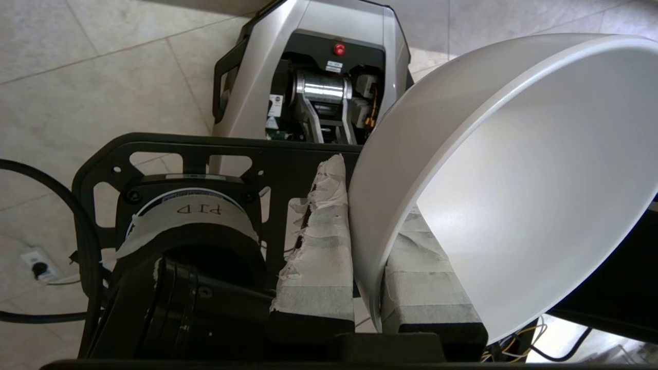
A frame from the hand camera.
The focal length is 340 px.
In the actual world, point (462, 257) is how far from the dish at (514, 179) (cm)?

5.0 cm

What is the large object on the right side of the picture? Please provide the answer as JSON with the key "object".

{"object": "bowl"}

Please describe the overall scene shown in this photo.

A black gripper with jaws wrapped in worn, pale tape is holding a large, smooth white bowl. Below it, a grey and black machine with exposed internal parts rests on a light tiled floor. Dark cables are visible on the left side, and some thin wires appear near the lower right.

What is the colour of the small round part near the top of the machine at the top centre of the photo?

Red

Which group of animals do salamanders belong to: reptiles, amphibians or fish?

Salamanders are amphibians.

